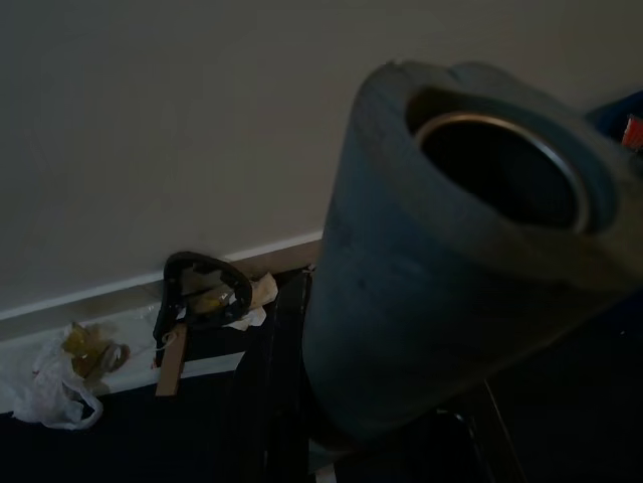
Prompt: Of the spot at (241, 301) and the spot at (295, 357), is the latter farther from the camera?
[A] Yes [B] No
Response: [B] No

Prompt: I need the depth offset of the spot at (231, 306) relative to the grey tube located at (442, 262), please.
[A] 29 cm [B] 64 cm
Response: [B] 64 cm

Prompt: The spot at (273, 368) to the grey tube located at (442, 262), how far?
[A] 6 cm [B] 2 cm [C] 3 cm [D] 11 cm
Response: [C] 3 cm

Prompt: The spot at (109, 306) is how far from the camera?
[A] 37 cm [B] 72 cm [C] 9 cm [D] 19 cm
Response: [B] 72 cm

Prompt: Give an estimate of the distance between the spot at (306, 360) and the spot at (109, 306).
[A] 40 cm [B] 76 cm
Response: [B] 76 cm

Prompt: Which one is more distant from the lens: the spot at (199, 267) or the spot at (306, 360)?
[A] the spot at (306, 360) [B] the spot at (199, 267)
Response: [B] the spot at (199, 267)

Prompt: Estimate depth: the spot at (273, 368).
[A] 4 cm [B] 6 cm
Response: [B] 6 cm

